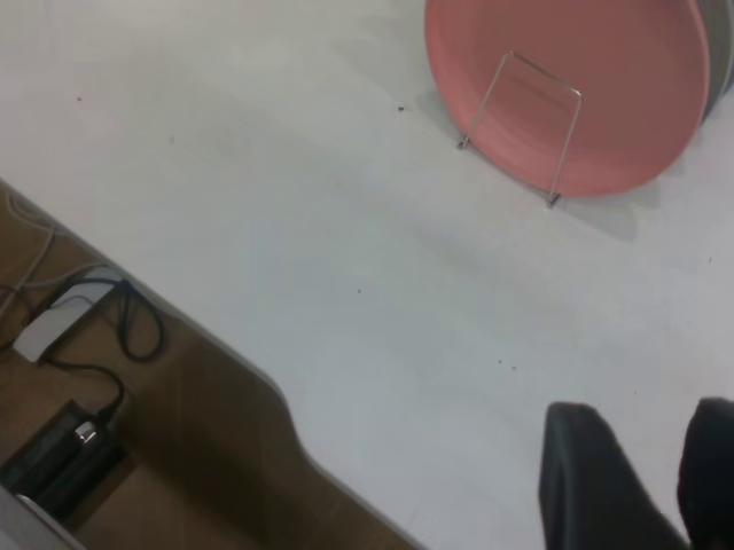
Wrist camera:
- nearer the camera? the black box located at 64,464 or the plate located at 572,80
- the plate
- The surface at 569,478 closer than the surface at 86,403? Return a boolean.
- true
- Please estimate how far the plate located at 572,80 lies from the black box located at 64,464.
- approximately 107 cm
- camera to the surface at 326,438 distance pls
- approximately 43 cm
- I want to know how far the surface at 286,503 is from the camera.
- approximately 121 cm
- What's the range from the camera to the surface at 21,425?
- approximately 127 cm
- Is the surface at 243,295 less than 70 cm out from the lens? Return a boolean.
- true
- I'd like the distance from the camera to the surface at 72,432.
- approximately 121 cm
